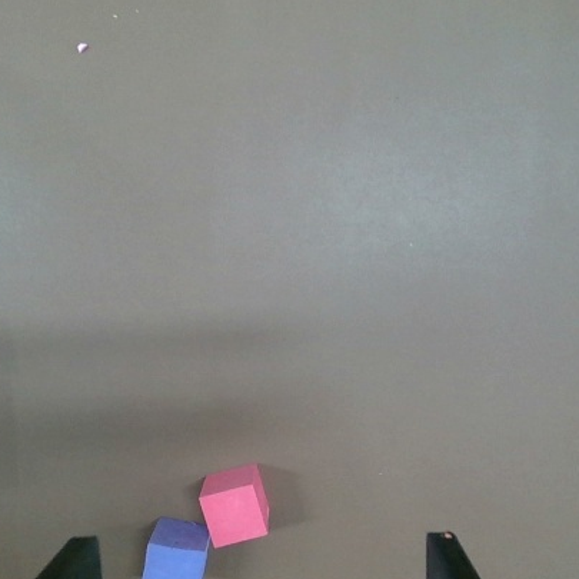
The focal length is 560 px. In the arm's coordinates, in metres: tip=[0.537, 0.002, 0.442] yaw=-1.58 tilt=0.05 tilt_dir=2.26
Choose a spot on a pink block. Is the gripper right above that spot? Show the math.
Pink block: pixel (233, 498)
Where the gripper would land: (302, 334)
Gap right in the picture: about -0.072 m
Gap up in the picture: about -0.163 m
Picture right, in the arm's axes = (cos(yaw), sin(yaw)) = (cos(-1.58), sin(-1.58)) = (-0.009, -1.000)
Picture up, in the arm's axes = (-sin(yaw), cos(yaw)) = (1.000, -0.009)
Move = gap right * picture right + gap up * picture up = -0.072 * (-0.009, -1.000) + (-0.163) * (1.000, -0.009) = (-0.162, 0.073) m
New position = tip + move = (0.537, 0.002) + (-0.162, 0.073) = (0.375, 0.075) m
Distance to move = sqrt((-0.162)^2 + 0.073^2) = 0.178 m
Lined up (within 0.02 m)? 0.178 >= 0.02, so no
